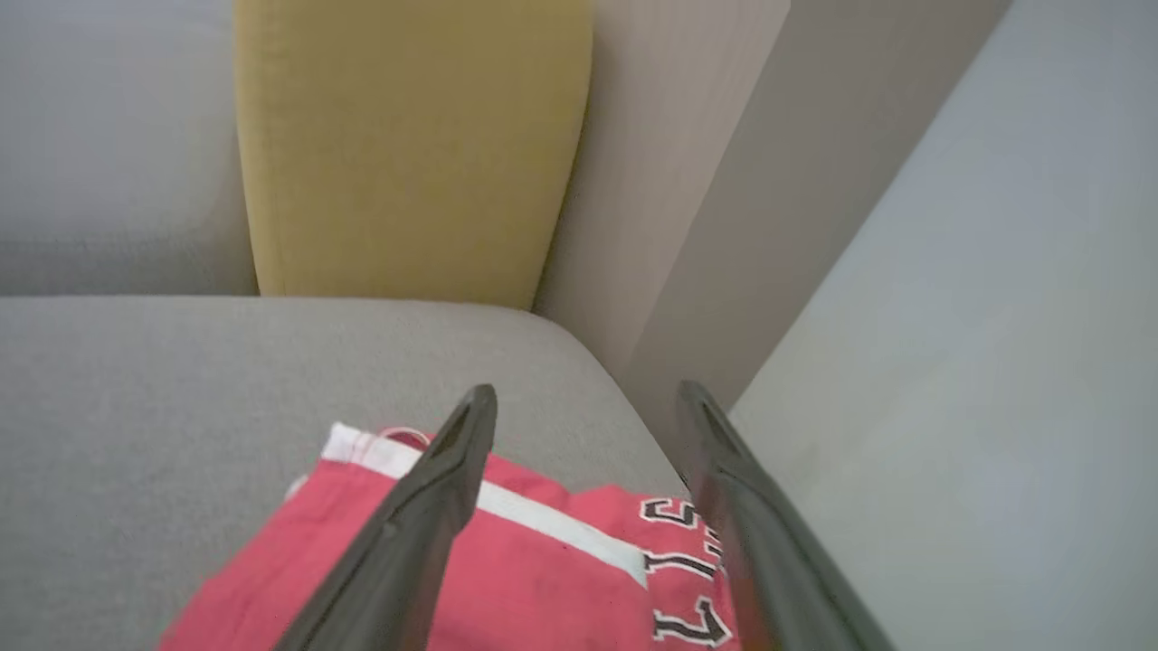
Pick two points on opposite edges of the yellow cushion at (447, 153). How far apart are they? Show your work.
Physical size ≈ 29.9 cm
Opposite edges: (242, 153), (574, 153)
Apparent size = 574 - 242 = 332 px
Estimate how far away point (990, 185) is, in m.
0.400
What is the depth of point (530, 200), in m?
0.466
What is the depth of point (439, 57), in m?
0.352
